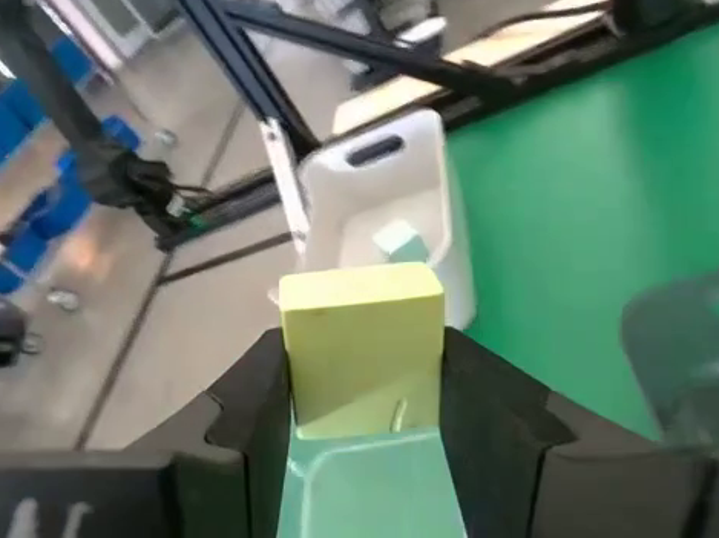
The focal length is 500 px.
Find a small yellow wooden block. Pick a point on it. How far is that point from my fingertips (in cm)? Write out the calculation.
Where the fingertips would meet: pixel (353, 349), depth: about 10.9 cm
Small yellow wooden block: pixel (359, 313), depth: about 9.1 cm
Forward = object depth - fingertip depth = 9.1 - 10.9 = -1.8 cm
Right of the fingertips: about -0.1 cm
Down from the fingertips: about -1.0 cm
Straight-line distance = sqrt(forward^2 + right^2 + down^2) = sqrt((-1.8)^2 + (-0.1)^2 + (-1.0)^2) = 2.1 cm
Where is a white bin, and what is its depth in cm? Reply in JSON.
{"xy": [380, 184], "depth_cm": 48.2}
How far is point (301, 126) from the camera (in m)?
0.55
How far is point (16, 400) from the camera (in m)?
2.52
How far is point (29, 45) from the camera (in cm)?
54.4
